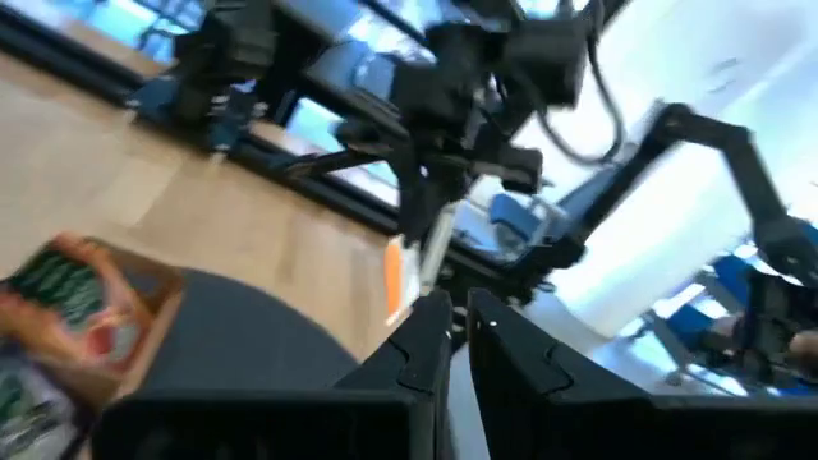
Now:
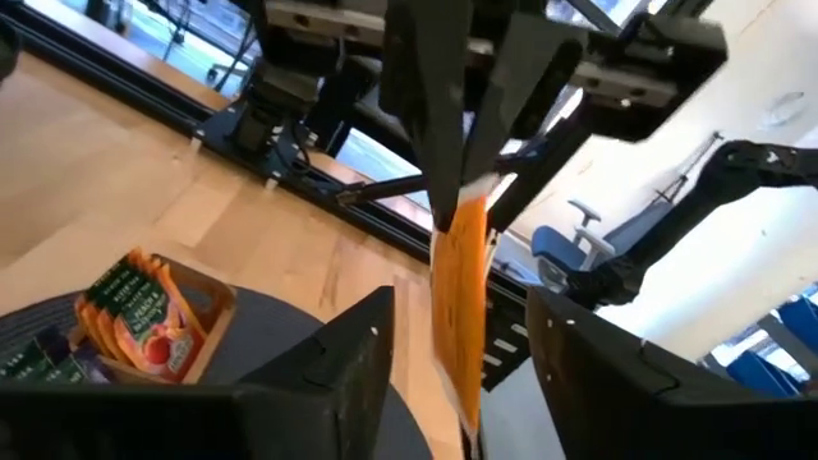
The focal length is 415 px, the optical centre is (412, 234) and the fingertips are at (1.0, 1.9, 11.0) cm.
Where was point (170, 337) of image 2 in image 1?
[114, 325]
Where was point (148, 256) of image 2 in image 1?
[81, 239]
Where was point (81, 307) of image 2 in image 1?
[3, 300]
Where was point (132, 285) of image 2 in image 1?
[64, 273]
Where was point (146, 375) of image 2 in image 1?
[86, 366]
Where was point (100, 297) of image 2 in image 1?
[26, 286]
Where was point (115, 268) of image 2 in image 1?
[41, 255]
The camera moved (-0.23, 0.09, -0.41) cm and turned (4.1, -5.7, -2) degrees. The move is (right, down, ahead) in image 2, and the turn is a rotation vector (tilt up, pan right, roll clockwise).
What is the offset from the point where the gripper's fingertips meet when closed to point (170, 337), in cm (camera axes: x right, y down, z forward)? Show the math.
Match in image 1: (114, 325)
Lens distortion: small
With the camera's turn undone = (114, 325) rotated by (-4.1, 5.7, 2) degrees = (165, 340)
Shift in x = 165 - 170 = -5 px, too small to triangulate
Depth ≈ 28.9 cm
Right of the camera ≈ -17.1 cm
Down from the camera ≈ 7.3 cm
Offset = (right, down, depth) - fingertips = (-17.1, 7.3, 28.9) - (1.0, 1.9, 11.0) = (-18.1, 5.4, 17.9) cm
If I closed now, would that point be between the fingertips? no
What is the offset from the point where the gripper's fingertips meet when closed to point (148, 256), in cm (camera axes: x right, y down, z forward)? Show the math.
Match in image 1: (81, 239)
Lens distortion: small
With the camera's turn undone = (81, 239) rotated by (-4.1, 5.7, 2) degrees = (143, 257)
Shift in x = 143 - 148 = -5 px, too small to triangulate
Depth ≈ 29.1 cm
Right of the camera ≈ -18.7 cm
Down from the camera ≈ 1.5 cm
Offset = (right, down, depth) - fingertips = (-18.7, 1.5, 29.1) - (1.0, 1.9, 11.0) = (-19.7, -0.4, 18.1) cm
If I closed now, would that point be between the fingertips? no
